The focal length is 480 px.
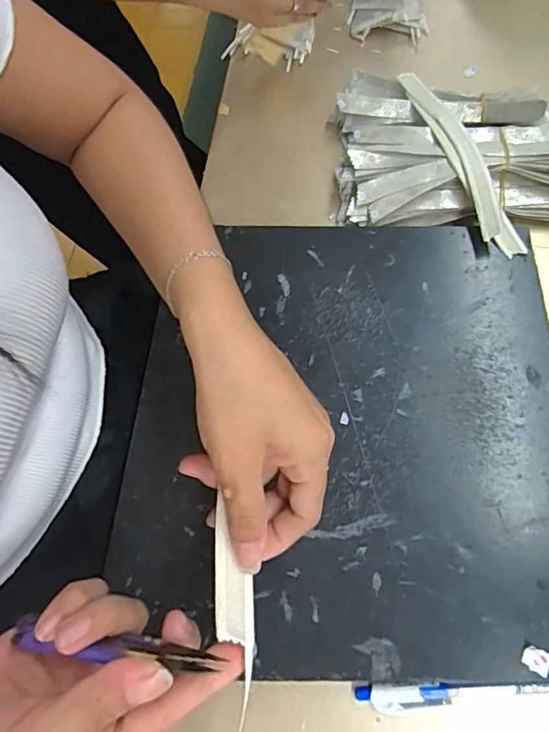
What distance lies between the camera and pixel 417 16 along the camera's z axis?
0.466 metres

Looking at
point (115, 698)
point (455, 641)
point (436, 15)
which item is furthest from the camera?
point (436, 15)

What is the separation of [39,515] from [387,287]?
27.8 centimetres

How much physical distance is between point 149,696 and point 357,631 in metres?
0.118

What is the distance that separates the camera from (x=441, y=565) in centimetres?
31.3

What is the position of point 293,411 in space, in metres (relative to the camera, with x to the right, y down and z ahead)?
(0.012, 0.020, 0.251)

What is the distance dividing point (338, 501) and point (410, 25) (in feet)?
1.654

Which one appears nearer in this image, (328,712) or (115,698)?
(115,698)

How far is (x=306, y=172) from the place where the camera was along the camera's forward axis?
1.448 ft

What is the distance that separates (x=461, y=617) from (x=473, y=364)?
0.506 feet

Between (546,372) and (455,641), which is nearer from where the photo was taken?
(455,641)

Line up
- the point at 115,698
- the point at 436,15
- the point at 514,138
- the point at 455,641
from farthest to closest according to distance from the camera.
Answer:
the point at 436,15, the point at 514,138, the point at 455,641, the point at 115,698

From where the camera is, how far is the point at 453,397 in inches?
13.33

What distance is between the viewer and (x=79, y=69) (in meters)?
0.282

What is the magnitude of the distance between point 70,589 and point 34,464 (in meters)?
0.085

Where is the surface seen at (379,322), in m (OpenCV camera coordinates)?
(0.082, -0.035, 0.363)

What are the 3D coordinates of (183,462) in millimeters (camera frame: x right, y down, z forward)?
(-46, 48, 288)

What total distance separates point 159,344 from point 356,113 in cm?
27.7

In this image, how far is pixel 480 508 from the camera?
1.041 feet

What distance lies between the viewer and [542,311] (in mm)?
348

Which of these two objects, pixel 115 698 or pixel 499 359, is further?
pixel 499 359

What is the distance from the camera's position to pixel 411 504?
0.325 m

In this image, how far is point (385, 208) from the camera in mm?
386
